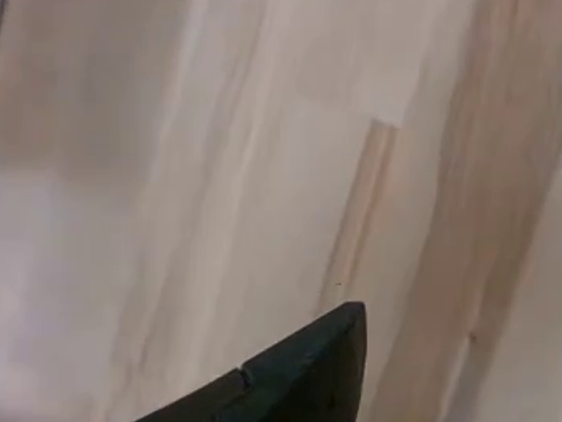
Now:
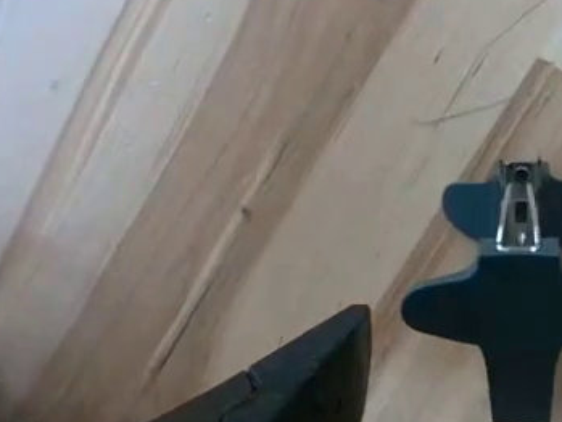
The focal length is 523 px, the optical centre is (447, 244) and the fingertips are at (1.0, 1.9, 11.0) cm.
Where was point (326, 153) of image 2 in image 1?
[520, 281]
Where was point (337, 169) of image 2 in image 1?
[531, 292]
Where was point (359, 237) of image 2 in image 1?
[560, 333]
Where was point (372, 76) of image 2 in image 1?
[540, 220]
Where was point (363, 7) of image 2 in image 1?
[520, 175]
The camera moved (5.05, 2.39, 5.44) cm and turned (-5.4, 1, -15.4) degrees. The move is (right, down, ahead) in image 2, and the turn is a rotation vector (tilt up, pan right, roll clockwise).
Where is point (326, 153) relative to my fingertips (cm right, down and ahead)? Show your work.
Match in image 1: (520, 281)
Lens distortion: small
Without the rotation = (520, 281) rotated by (5.4, -1, 15.4) degrees = (505, 249)
Shift in x = 505 - 326 = 179 px
Pixels from centre = 505 - 447 = 58 px
Depth = (focal length · move right - pixels from centre · move ahead) / shift = (523 · 5.05 - 58 · 5.44) / 179 = (2641.15 - 315.52) / 179 = 2325.63 / 179 = 13.0 cm
Right of the camera = (x - centre x) · depth / focal length = (326 - 447) · 13.0 / 523 = -3.0 cm
Down from the camera = (y - centre y) · depth / focal length = (153 - 244) · 13.0 / 523 = -2.3 cm
Offset = (right, down, depth) - fingertips = (-3.0, -2.3, 13.0) - (1.0, 1.9, 11.0) = (-4.0, -4.2, 2.0) cm
Would the fingertips close on that exact spot? no
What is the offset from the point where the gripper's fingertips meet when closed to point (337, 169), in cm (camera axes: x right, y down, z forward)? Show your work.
Match in image 1: (531, 292)
Lens distortion: small
Without the rotation = (531, 292) rotated by (5.4, -1, 15.4) degrees = (512, 262)
Shift in x = 512 - 337 = 175 px
Pixels from centre = 512 - 447 = 65 px
Depth = (focal length · move right - pixels from centre · move ahead) / shift = (523 · 5.05 - 65 · 5.44) / 175 = (2641.15 - 353.6) / 175 = 2287.55 / 175 = 13.1 cm
Right of the camera = (x - centre x) · depth / focal length = (337 - 447) · 13.1 / 523 = -2.8 cm
Down from the camera = (y - centre y) · depth / focal length = (169 - 244) · 13.1 / 523 = -1.9 cm
Offset = (right, down, depth) - fingertips = (-2.8, -1.9, 13.1) - (1.0, 1.9, 11.0) = (-3.8, -3.8, 2.1) cm
Would the fingertips close on that exact spot? no
